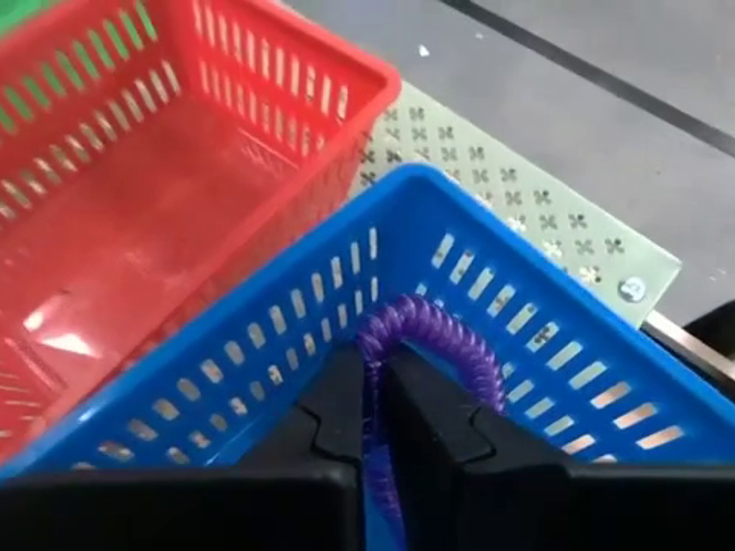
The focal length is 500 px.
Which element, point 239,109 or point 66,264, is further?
point 239,109

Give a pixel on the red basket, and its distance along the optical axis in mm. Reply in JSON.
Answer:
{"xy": [109, 182], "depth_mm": 191}

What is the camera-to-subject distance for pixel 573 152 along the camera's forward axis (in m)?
1.40

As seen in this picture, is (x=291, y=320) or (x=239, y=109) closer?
(x=291, y=320)

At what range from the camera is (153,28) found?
0.18 m

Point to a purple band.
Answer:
(423,337)

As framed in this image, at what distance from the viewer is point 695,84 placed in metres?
1.50

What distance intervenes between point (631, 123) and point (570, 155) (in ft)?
0.73

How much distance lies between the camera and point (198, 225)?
18.8 cm

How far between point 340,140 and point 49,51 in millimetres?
110

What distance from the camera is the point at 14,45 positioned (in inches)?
5.84

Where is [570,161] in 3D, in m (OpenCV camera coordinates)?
(0.552, -0.313, 1.386)

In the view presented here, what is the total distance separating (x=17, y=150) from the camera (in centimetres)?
16.5

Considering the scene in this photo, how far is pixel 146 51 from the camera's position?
0.605 feet

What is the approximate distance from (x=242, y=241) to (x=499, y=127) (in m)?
1.43

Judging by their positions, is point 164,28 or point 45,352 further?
point 164,28

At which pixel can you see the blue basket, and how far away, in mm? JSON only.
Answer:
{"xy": [291, 331], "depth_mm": 134}

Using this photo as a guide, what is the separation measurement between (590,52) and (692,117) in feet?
1.14

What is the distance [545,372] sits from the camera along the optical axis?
136mm

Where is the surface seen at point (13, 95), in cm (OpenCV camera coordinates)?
(-11.9, -6.0, 15.4)
